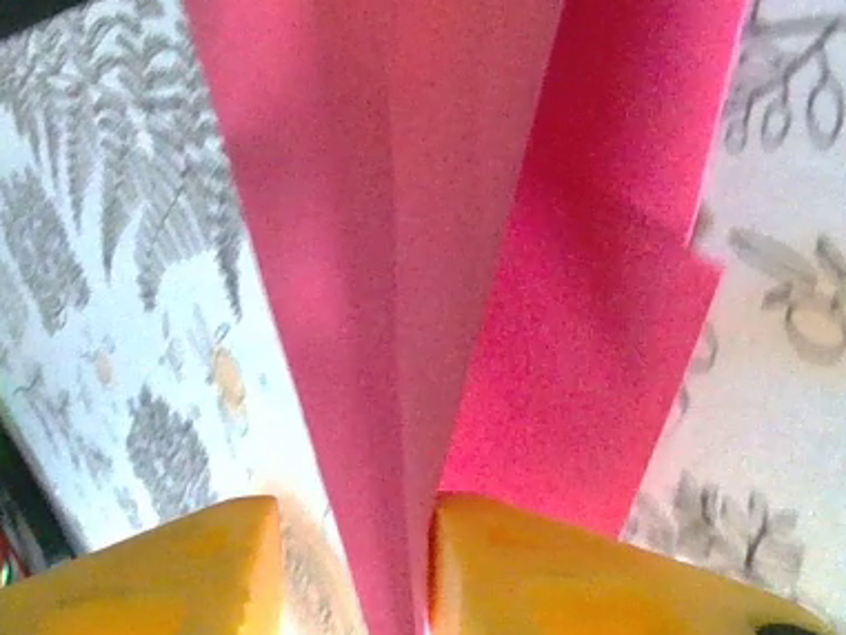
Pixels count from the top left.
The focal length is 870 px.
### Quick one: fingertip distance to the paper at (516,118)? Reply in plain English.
Straight-line range from the fingertips to the paper at (516,118): 4.8cm.

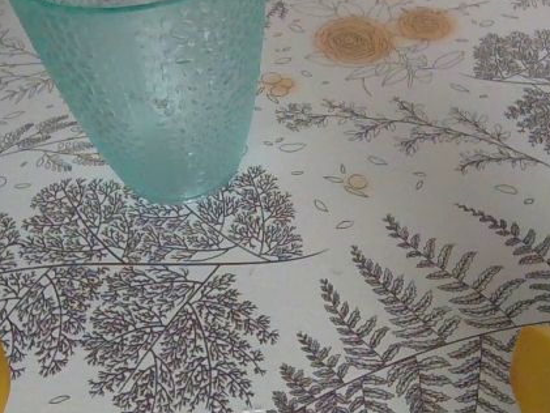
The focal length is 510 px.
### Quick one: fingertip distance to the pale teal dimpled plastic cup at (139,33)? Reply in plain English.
Straight-line range from the fingertips to the pale teal dimpled plastic cup at (139,33): 8.0cm.

